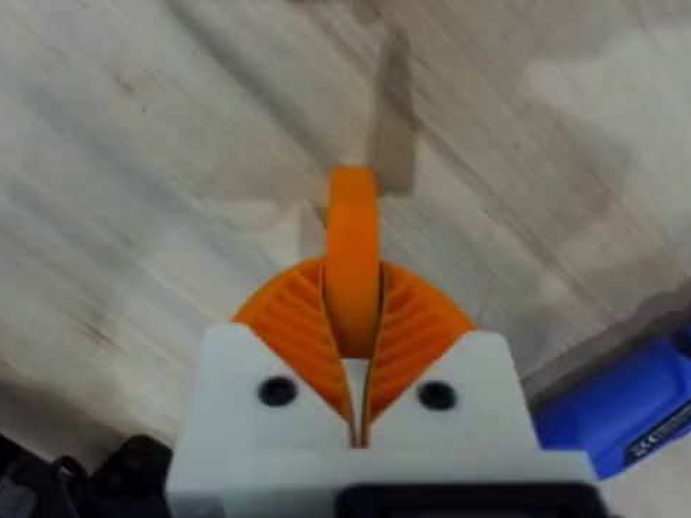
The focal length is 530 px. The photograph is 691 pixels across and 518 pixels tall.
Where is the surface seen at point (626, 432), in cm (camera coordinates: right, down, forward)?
(13.5, 8.3, 25.3)

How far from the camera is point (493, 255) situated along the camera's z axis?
260 millimetres

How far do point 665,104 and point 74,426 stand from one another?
363 mm

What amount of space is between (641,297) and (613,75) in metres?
0.114

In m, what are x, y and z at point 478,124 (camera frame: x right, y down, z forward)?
(0.059, -0.059, 0.231)

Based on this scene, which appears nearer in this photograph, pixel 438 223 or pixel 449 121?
pixel 449 121

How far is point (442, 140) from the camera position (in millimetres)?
235

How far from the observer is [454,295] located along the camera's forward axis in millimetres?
272

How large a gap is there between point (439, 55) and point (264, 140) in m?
0.085

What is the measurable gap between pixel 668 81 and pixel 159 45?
0.215 meters

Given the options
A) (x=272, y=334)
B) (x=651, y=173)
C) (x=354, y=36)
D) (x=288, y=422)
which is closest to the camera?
(x=288, y=422)

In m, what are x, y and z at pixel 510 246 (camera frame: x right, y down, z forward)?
(0.081, -0.006, 0.258)

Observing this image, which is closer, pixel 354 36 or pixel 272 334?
pixel 272 334

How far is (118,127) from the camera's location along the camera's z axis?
23.8cm

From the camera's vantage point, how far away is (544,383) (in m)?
0.295

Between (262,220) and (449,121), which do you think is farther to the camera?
(262,220)

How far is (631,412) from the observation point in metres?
0.252

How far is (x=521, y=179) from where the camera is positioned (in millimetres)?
242

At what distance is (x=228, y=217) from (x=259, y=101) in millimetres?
59

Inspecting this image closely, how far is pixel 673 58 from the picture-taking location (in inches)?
8.48

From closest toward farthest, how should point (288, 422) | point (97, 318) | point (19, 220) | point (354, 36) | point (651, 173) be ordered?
point (288, 422)
point (354, 36)
point (651, 173)
point (19, 220)
point (97, 318)

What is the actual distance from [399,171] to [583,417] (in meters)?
0.153

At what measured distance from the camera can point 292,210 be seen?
0.253m
